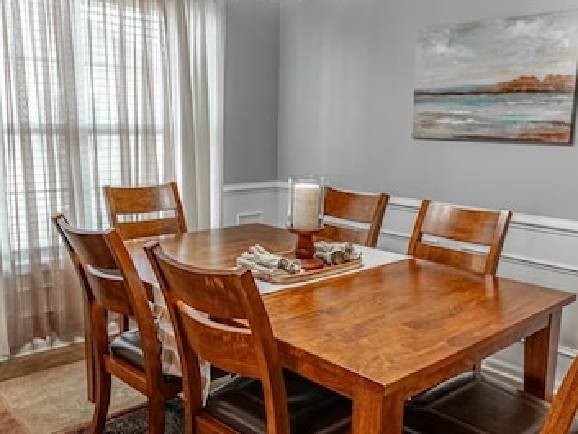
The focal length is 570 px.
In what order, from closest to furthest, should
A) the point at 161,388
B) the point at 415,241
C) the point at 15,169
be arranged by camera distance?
the point at 161,388, the point at 415,241, the point at 15,169

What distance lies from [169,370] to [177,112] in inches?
78.0

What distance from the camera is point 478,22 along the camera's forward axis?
9.36 feet

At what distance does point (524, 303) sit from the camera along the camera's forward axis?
5.72 ft

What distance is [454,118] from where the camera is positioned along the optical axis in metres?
3.00

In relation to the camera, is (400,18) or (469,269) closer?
(469,269)

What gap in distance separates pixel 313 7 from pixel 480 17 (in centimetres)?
123

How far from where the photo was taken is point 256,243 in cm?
248

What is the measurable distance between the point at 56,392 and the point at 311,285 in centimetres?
156

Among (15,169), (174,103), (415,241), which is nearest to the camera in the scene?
(415,241)

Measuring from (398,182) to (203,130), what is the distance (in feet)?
4.13

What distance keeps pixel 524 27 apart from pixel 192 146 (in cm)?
198

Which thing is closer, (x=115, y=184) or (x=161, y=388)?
(x=161, y=388)

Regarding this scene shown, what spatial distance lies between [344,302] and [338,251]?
42 cm

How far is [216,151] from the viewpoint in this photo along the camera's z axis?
3.72 meters

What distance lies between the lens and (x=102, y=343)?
2.13m

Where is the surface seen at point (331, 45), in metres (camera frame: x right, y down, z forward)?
(0.27, -1.10, 3.64)

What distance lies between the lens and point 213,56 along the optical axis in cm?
360

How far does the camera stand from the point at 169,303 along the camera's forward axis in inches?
63.5

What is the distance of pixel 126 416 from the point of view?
249cm

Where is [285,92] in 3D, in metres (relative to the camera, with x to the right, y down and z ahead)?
(-0.02, -0.88, 4.00)

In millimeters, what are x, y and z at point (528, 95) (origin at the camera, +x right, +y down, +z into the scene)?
(1136, -575, 2690)

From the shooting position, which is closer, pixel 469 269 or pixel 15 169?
pixel 469 269
